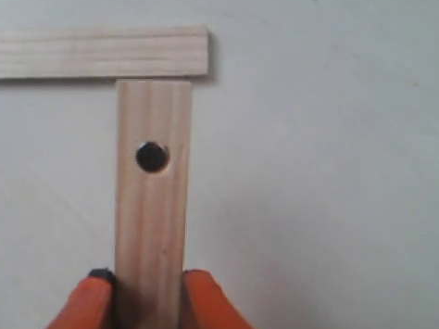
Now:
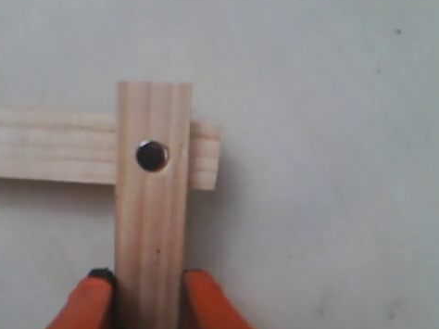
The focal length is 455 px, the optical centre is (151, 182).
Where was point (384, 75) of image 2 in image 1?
out of view
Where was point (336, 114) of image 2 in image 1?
out of view
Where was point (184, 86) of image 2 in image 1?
moved
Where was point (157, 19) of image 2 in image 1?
[387, 181]
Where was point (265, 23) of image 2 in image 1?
out of view
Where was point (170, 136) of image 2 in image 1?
moved
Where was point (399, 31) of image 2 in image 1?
out of view
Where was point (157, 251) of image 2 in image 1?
moved
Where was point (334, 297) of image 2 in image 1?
out of view
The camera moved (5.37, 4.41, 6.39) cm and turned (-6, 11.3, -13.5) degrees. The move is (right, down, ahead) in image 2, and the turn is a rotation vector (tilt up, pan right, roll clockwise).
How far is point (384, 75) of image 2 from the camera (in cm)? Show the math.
Same point in image 1: out of view, so can't triangulate
Estimated depth ≈ 14.4 cm
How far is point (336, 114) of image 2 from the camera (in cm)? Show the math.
Same point in image 1: out of view, so can't triangulate
Estimated depth ≈ 14.4 cm
